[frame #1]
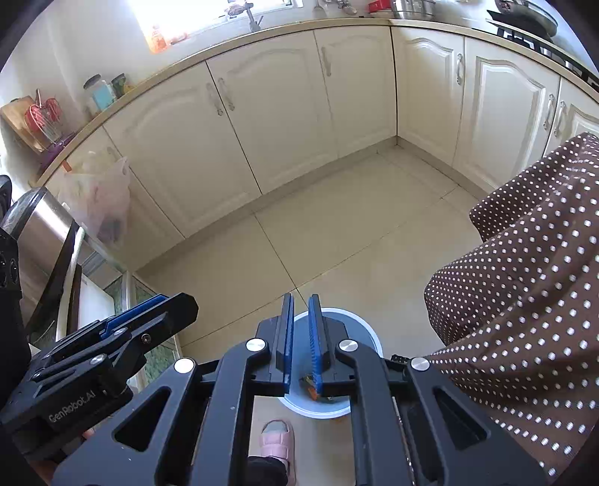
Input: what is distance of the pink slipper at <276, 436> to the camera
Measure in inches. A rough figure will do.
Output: 19 inches, roughly.
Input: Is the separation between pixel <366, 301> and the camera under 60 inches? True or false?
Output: true
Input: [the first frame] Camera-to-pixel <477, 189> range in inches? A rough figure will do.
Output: Maybe 33 inches.
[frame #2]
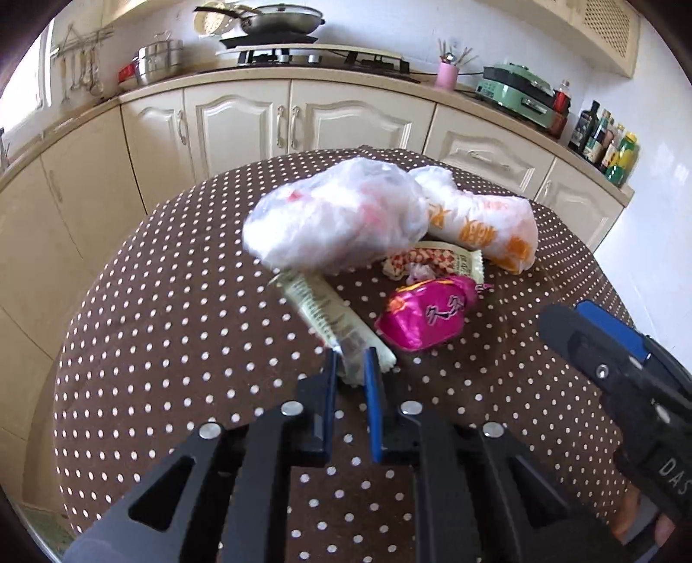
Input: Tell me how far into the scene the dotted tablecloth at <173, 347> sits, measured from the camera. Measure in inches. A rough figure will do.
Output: The depth is 5 inches.
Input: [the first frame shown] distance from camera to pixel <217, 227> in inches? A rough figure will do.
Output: The camera is 42 inches from pixel <217, 227>.
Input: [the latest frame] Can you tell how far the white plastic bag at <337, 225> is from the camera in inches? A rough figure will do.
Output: The white plastic bag at <337, 225> sits about 5 inches away.
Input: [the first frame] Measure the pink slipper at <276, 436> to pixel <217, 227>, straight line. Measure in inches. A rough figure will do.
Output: That's roughly 36 inches.
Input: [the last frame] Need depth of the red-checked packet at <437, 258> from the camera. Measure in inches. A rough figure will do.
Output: The red-checked packet at <437, 258> sits about 7 inches away.
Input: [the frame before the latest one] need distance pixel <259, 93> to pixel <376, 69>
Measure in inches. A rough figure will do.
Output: It's about 23 inches.
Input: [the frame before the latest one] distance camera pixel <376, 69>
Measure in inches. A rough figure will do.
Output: Looks like 32 inches.
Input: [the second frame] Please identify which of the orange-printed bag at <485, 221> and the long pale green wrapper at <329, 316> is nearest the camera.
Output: The long pale green wrapper is the nearer one.
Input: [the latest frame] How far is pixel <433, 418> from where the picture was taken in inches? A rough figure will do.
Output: Estimated at 3 inches.
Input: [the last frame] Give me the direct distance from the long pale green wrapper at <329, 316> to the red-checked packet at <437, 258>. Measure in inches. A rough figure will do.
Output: roughly 3 inches
